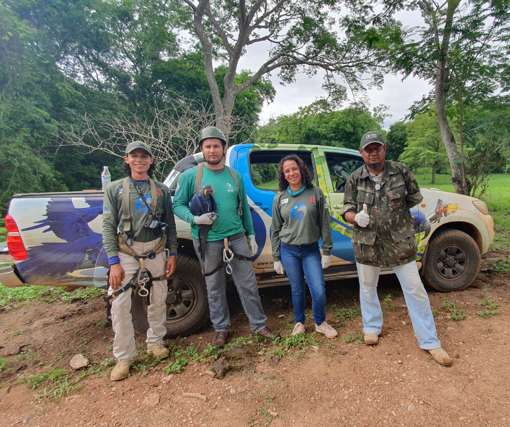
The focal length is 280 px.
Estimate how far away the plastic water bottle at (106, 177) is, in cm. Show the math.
Opposite edges: (103, 166), (104, 190)
Actual span ≈ 28.9 cm
Span in the image = √((104 − 103)² + (190 − 166)²) = 24 px
Distance = focal length × actual span / span in the image = 280 × 28.9 / 24 = 337.2 cm
